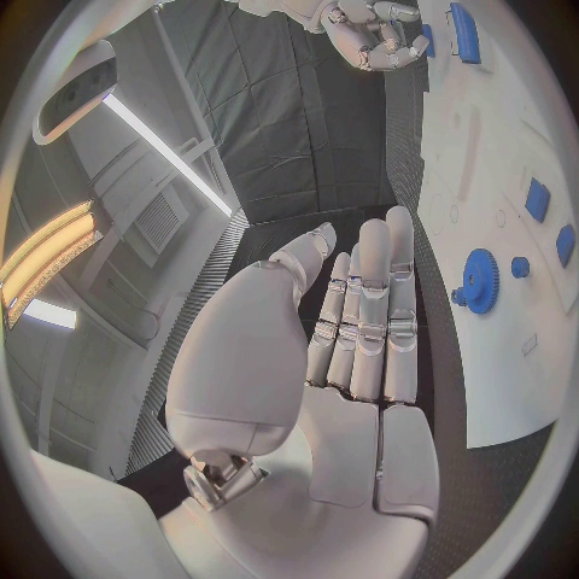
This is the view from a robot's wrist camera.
<question>how far point 240,156 from point 233,269
(A) 16 centimeters (B) 34 centimeters (C) 150 centimeters (D) 72 centimeters</question>
<answer>(D) 72 centimeters</answer>
<question>Need the camera-distance difference: point 252,221 minus point 240,156.
(A) 30 centimeters (B) 44 centimeters</question>
<answer>(B) 44 centimeters</answer>
<question>Roughly how far is point 298,189 from point 252,221 in the actual scene?
(A) 25 centimeters (B) 55 centimeters</question>
<answer>(B) 55 centimeters</answer>
<question>From this vantage point, how far off is point 386,194?
(A) 98 centimeters (B) 41 centimeters (C) 63 centimeters</question>
<answer>(A) 98 centimeters</answer>
<question>How far is point 228,262 from where the picture was taken?
(A) 187 centimeters (B) 132 centimeters (C) 266 centimeters (D) 93 centimeters</question>
<answer>(B) 132 centimeters</answer>
<question>Depth estimate for point 151,199, please.
(A) 109 centimeters (B) 70 centimeters (C) 171 centimeters</question>
<answer>(A) 109 centimeters</answer>
<question>If you measured straight from point 386,194 to point 228,262 with a ruler, what would you get?
(A) 130 centimeters (B) 1070 centimeters (C) 262 centimeters (D) 530 centimeters</question>
<answer>(A) 130 centimeters</answer>
<question>What depth would a depth sensor at the camera report for point 298,189?
(A) 74 centimeters (B) 116 centimeters</question>
<answer>(B) 116 centimeters</answer>
